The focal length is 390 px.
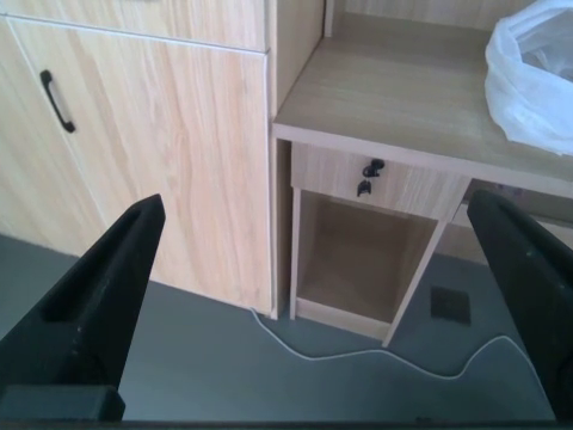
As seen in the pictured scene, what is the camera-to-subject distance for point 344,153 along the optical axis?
588 mm

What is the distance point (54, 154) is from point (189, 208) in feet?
0.95

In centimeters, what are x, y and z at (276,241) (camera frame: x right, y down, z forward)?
(-2.0, 5.4, 77.8)

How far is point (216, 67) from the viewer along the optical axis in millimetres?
536

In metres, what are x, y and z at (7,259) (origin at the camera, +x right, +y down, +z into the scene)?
(-0.842, 0.135, 1.161)

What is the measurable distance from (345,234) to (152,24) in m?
0.72

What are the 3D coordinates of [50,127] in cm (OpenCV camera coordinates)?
(-43.3, -16.1, 71.2)

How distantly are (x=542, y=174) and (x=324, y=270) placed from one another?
0.58m

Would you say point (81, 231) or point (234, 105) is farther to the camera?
point (81, 231)

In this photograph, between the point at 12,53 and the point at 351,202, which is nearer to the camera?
the point at 12,53

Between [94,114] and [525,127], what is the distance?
654 mm

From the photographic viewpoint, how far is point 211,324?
1.02 meters

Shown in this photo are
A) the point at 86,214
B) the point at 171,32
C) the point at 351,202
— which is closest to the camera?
the point at 171,32

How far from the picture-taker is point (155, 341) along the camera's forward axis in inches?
39.10

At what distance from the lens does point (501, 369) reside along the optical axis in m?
0.96

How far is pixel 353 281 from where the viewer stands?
3.251 feet

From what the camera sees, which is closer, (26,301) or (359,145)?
(359,145)

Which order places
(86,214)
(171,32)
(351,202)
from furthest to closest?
(351,202) → (86,214) → (171,32)

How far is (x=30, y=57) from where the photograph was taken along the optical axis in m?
0.61

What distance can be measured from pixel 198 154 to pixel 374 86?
0.31m

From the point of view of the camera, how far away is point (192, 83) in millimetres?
562

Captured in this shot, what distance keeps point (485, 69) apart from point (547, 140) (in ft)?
0.73

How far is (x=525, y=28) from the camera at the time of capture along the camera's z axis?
0.63 metres
